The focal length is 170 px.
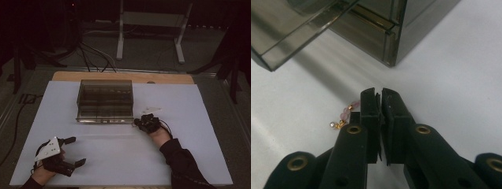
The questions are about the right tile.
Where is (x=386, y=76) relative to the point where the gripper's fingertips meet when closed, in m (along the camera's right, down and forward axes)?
(0.008, -0.020, 0.018)

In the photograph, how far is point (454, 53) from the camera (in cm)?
14.4

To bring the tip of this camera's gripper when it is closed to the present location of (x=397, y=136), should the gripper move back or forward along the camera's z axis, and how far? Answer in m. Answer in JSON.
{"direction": "back", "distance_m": 0.041}

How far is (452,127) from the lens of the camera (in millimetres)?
112

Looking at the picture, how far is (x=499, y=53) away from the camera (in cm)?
14.4

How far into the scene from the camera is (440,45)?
148mm

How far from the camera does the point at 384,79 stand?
0.421ft

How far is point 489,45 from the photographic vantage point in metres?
0.149

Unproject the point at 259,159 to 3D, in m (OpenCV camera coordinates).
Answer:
(-0.071, 0.039, 0.096)

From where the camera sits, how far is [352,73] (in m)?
0.130

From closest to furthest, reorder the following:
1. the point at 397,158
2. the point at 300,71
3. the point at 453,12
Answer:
the point at 397,158 → the point at 300,71 → the point at 453,12

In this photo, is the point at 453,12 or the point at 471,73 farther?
the point at 453,12

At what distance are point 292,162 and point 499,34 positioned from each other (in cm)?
18.4

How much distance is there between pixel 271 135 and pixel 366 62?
0.278 ft

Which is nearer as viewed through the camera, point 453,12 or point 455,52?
point 455,52

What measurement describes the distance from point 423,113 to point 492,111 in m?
0.045

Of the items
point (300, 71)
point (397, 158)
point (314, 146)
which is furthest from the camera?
point (300, 71)

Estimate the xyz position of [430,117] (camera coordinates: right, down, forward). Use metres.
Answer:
(0.035, 0.015, 0.115)

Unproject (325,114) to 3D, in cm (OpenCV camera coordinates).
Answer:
(-3.4, 1.4, 11.3)

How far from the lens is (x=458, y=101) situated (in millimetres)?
122

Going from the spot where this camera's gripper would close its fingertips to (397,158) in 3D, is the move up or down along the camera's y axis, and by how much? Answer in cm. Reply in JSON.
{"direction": "down", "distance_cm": 2.1}

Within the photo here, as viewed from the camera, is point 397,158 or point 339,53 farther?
point 339,53

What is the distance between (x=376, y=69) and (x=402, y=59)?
22 mm

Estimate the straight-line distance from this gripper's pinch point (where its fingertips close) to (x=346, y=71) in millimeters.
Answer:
37

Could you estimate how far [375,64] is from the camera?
13.6 centimetres
